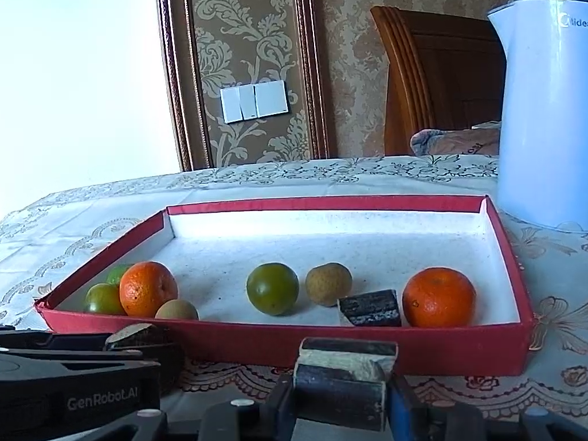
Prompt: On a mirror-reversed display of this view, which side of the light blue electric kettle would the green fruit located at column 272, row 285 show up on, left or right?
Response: right

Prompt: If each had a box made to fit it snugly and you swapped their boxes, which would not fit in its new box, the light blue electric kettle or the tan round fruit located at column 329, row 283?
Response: the light blue electric kettle

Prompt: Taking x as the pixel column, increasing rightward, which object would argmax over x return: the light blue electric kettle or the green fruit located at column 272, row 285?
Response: the light blue electric kettle

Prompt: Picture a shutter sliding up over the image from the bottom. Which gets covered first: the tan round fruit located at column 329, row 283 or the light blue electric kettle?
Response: the tan round fruit

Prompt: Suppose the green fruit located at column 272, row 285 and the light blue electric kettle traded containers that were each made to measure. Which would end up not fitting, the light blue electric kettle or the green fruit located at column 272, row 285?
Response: the light blue electric kettle

